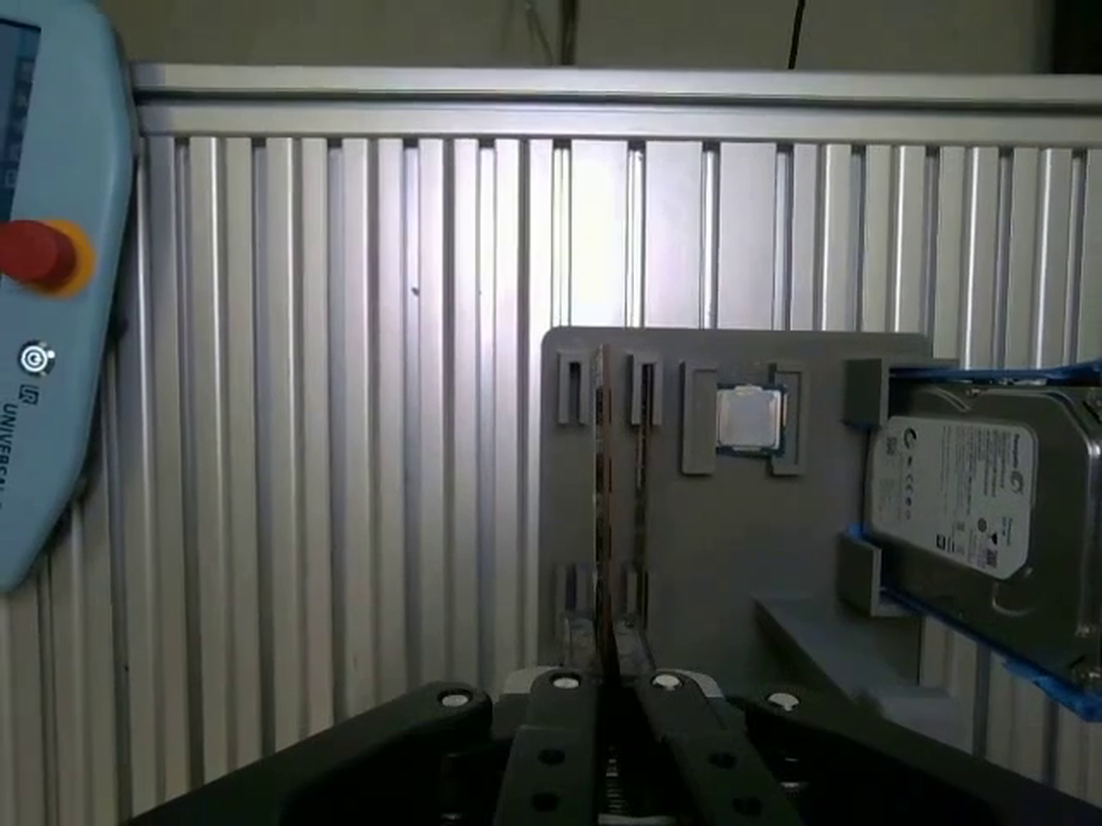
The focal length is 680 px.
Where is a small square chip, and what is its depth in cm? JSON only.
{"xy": [749, 417], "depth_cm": 34.8}
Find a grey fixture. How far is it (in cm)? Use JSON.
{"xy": [689, 553], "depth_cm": 36.0}
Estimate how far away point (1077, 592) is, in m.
0.220
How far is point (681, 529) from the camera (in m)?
0.359
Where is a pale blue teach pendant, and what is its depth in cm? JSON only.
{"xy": [52, 308], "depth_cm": 32.2}
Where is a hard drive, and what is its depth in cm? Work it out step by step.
Pixel: (982, 480)
Edges: (983, 382), (983, 639)
Size in the image = 639 - 382 = 257 px
Actual size ≈ 10.0 cm
Depth = focal length · actual size / size in the image = 680 · 10.0 / 257 = 26.5 cm
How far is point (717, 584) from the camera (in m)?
0.361
